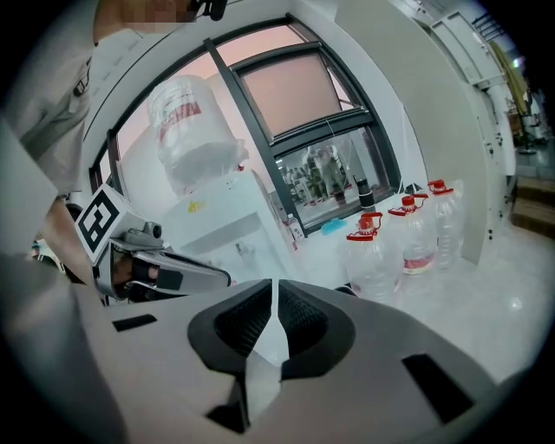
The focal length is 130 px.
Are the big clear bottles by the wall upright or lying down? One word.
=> Upright
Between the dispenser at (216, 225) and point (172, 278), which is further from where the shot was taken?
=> dispenser at (216, 225)
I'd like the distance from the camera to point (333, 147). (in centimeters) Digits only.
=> 102.4
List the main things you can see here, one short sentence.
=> There's a water dispenser with a big jug on top, a dark-framed window, several clear plastic bottles, a black-and-white square marker and the gripper.
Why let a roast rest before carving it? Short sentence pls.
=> Resting lets the juices settle back into the meat, so less runs out when you slice it.
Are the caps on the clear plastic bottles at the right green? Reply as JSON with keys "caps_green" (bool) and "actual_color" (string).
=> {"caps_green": false, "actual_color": "red"}
